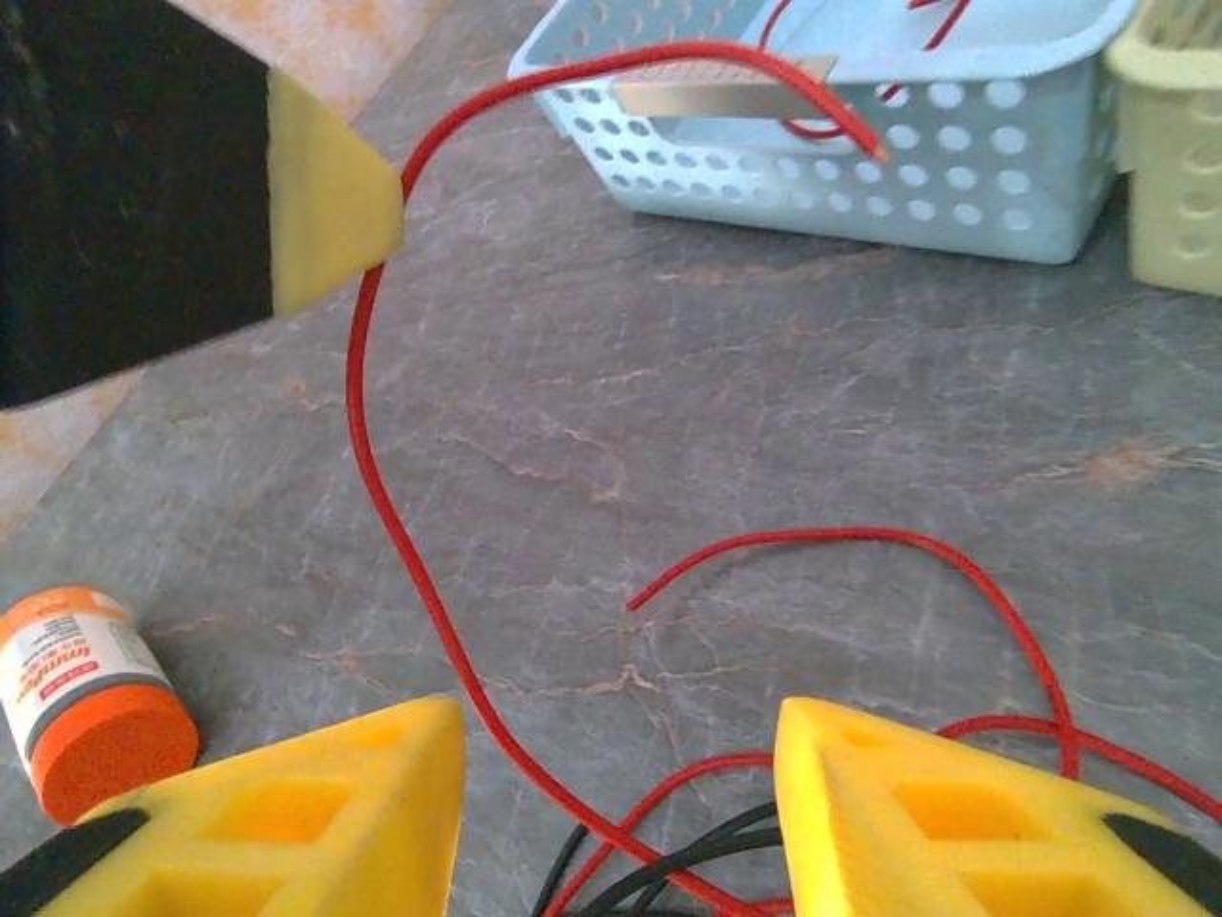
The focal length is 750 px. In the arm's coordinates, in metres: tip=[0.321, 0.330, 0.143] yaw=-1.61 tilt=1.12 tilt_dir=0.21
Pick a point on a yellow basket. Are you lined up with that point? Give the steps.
Yellow basket: pixel (1165, 58)
Where the gripper would land if lowered vertically: (850, 846)
Error right in the image ≈ 0.109 m
Error up in the image ≈ 0.131 m
Image right, in the arm's axes = (cos(yaw), sin(yaw)) = (cos(-1.61), sin(-1.61)) = (-0.039, -0.999)
Image up, in the arm's axes = (-sin(yaw), cos(yaw)) = (0.999, -0.039)
Move = error right * image right + error up * image up = 0.109 * (-0.039, -0.999) + 0.131 * (0.999, -0.039) = (0.127, -0.114) m
Goal = tip + move = (0.321, 0.330) + (0.127, -0.114) = (0.448, 0.216) m
Length of the move = sqrt(0.127^2 + (-0.114)^2) = 0.171 m
Lined up (within 0.02 m)? 0.171 >= 0.02, so no
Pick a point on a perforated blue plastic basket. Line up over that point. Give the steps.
Perforated blue plastic basket: pixel (999, 125)
Where the gripper would land if lowered vertically: (850, 846)
Error right in the image ≈ 0.082 m
Error up in the image ≈ 0.154 m
Image right, in the arm's axes = (cos(yaw), sin(yaw)) = (cos(-1.61), sin(-1.61)) = (-0.039, -0.999)
Image up, in the arm's axes = (-sin(yaw), cos(yaw)) = (0.999, -0.039)
Move = error right * image right + error up * image up = 0.082 * (-0.039, -0.999) + 0.154 * (0.999, -0.039) = (0.151, -0.088) m
Goal = tip + move = (0.321, 0.330) + (0.151, -0.088) = (0.472, 0.242) m
Length of the move = sqrt(0.151^2 + (-0.088)^2) = 0.175 m
Lined up to begin with (within 0.02 m)? 0.175 >= 0.02, so no
